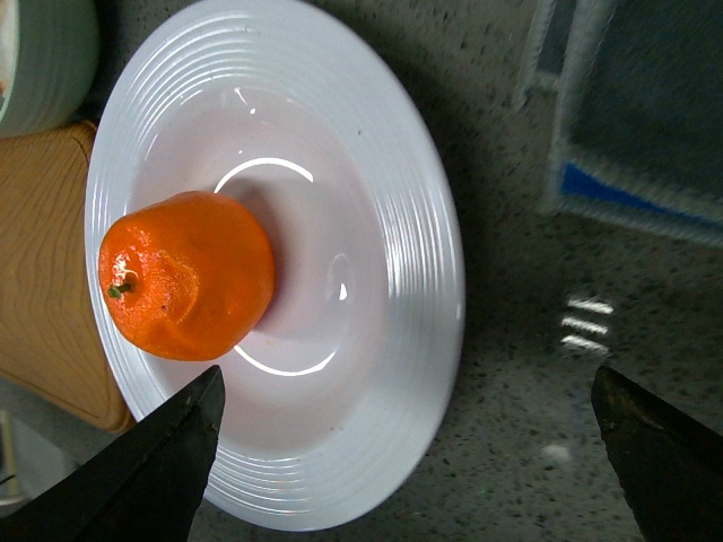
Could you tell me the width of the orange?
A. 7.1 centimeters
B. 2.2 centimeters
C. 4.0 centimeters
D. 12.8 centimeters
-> A.
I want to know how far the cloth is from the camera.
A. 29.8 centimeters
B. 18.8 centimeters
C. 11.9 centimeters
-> C.
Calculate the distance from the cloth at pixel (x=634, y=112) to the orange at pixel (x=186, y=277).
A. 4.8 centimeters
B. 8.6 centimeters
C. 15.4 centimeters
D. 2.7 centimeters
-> C.
